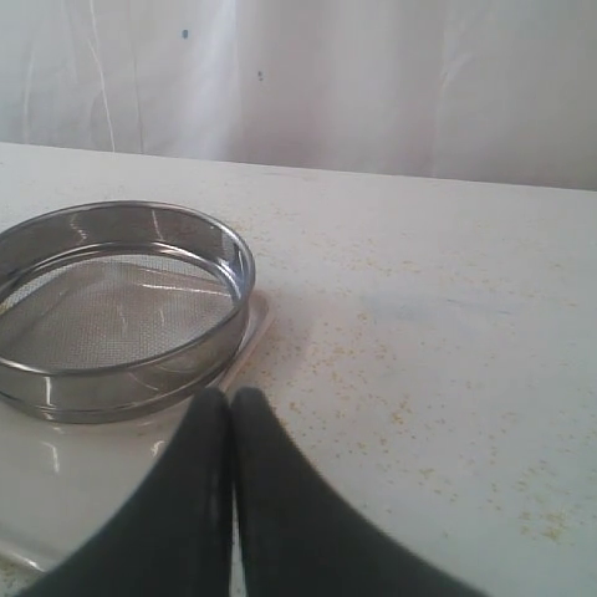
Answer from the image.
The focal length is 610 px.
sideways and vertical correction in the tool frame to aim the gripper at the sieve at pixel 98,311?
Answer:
Left by 9.0 cm, then down by 12.1 cm.
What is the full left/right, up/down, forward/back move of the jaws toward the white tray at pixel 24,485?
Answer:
Left by 10.4 cm, then down by 15.1 cm, then forward by 17.4 cm.
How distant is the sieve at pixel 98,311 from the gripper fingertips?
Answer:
About 37.0 cm.
